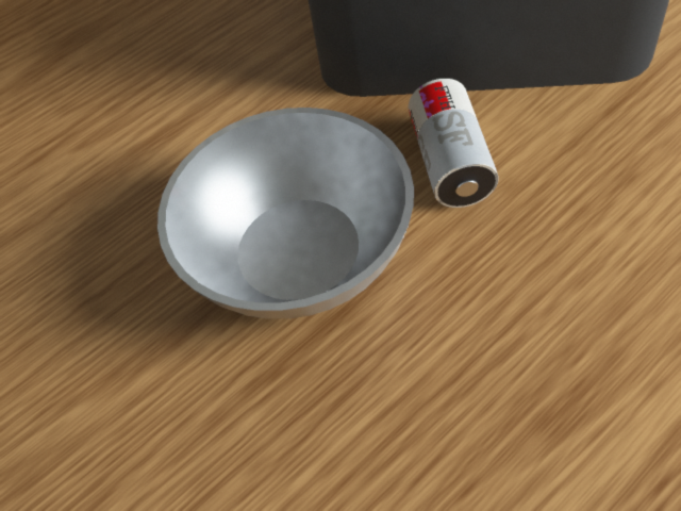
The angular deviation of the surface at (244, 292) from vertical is 48 degrees.
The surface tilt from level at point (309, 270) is 0 degrees.
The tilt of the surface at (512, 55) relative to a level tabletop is 90 degrees.
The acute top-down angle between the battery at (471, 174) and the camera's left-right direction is 81 degrees.
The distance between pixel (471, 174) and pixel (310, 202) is 7 cm.
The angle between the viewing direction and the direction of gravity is 36 degrees.
